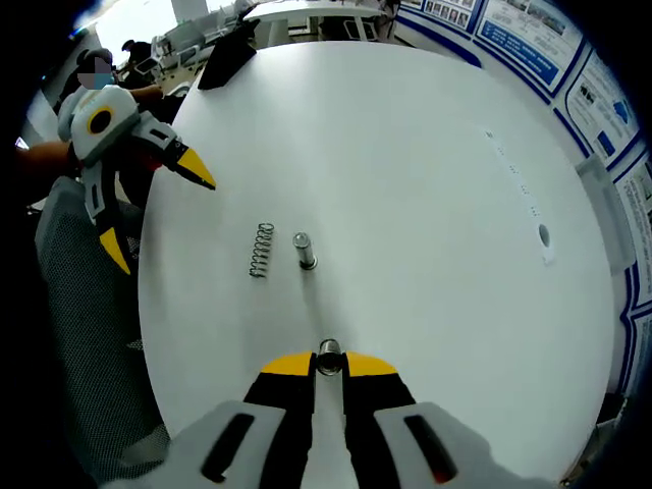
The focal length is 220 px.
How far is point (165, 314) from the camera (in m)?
0.179
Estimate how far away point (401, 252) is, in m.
0.208
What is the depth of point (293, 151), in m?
0.244
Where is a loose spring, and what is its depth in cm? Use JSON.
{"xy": [262, 250], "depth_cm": 20.2}
